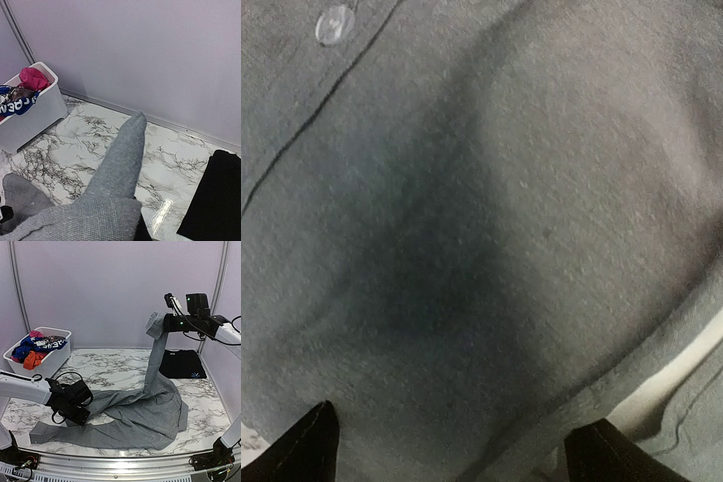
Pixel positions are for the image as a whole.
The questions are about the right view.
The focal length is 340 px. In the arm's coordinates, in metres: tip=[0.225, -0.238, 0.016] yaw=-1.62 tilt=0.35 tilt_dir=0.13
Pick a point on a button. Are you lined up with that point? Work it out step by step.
Button: at (334, 22)
Going straight down, the gripper lands at: (452, 414)
Error right in the image ~ -0.036 m
Error up in the image ~ 0.127 m
Image right, in the arm's axes = (cos(yaw), sin(yaw)) = (cos(-1.62), sin(-1.62)) = (-0.049, -0.999)
Image up, in the arm's axes = (-sin(yaw), cos(yaw)) = (0.999, -0.049)
Move = error right * image right + error up * image up = -0.036 * (-0.049, -0.999) + 0.127 * (0.999, -0.049) = (0.129, 0.030) m
Target = tip + move = (0.225, -0.238) + (0.129, 0.030) = (0.354, -0.208) m
Length of the move = sqrt(0.129**2 + 0.030**2) = 0.132 m
Lined up (within 0.02 m)? 0.132 >= 0.02, so no
